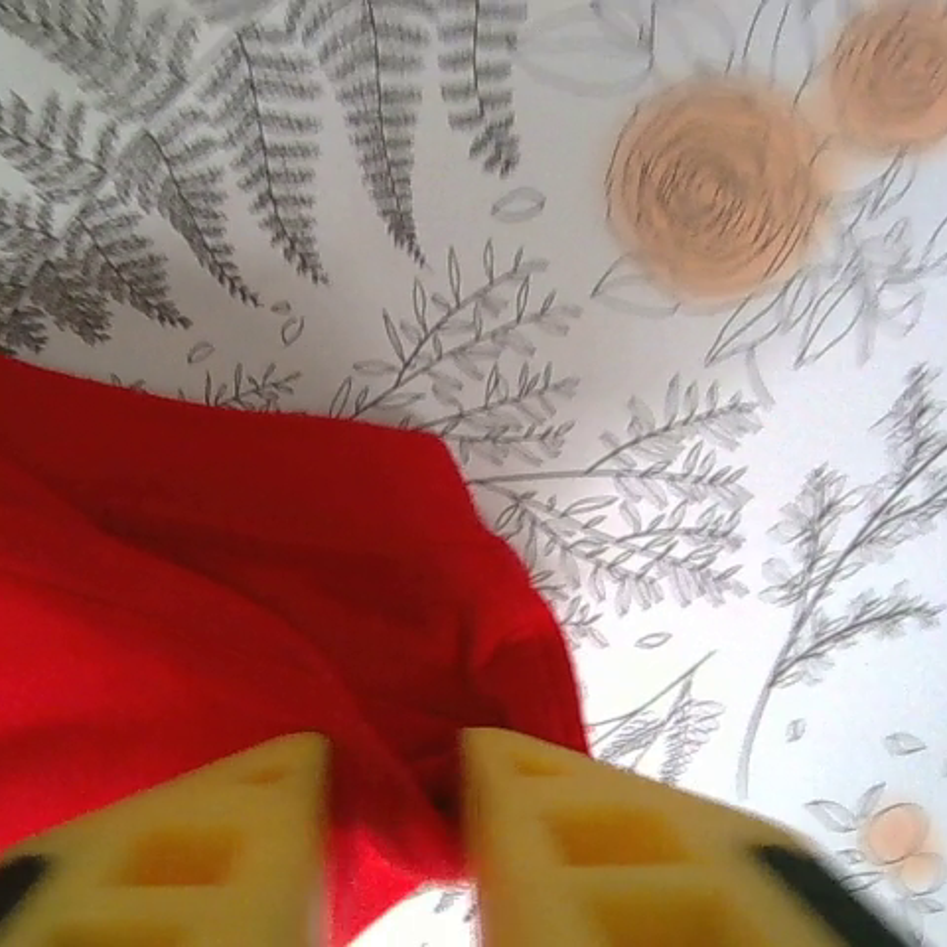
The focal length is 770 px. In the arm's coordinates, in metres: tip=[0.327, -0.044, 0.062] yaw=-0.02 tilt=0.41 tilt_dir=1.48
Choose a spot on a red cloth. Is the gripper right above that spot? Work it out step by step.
Red cloth: at (42, 590)
Spot straight below the gripper: (389, 680)
Offset right in the image ≈ -0.054 m
Offset up in the image ≈ 0.017 m
Image right, in the arm's axes = (cos(yaw), sin(yaw)) = (cos(-0.02), sin(-0.02)) = (1.000, -0.020)
Image up, in the arm's axes = (-sin(yaw), cos(yaw)) = (0.020, 1.000)
Move = offset right · image right + offset up · image up = -0.054 · (1.000, -0.020) + 0.017 · (0.020, 1.000) = (-0.054, 0.018) m
Goal = tip + move = (0.327, -0.044) + (-0.054, 0.018) = (0.273, -0.026) m
Distance to move = √((-0.054)² + 0.018²) = 0.057 m
Lined up (within 0.02 m)? 0.057 ≥ 0.02, so no
